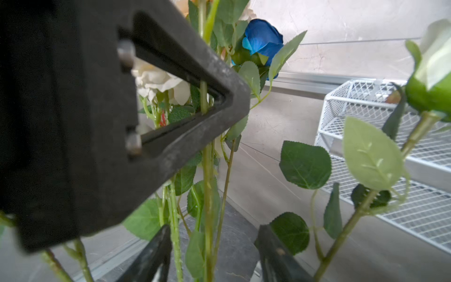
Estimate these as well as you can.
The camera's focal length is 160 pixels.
Lining my fingers up with the white bloom at column 158, row 82 takes a sideways move of 4.3 centimeters to the left.
The remaining forward travel before the fingers are even with the white bloom at column 158, row 82 is 5.6 centimeters.
I need to move sideways to line up with the deep blue rose, and the move is 4.5 centimeters to the right.
Relative to my fingers, the large leaf at column 306, row 163 is on my right.
In the tool frame, the up-or-down offset from the tool line to the large leaf at column 306, row 163 is 1.1 centimeters up.
In the wrist view, the vertical jog that puts the tool tip in line with the white bloom at column 158, row 82 is 7.2 centimeters up.
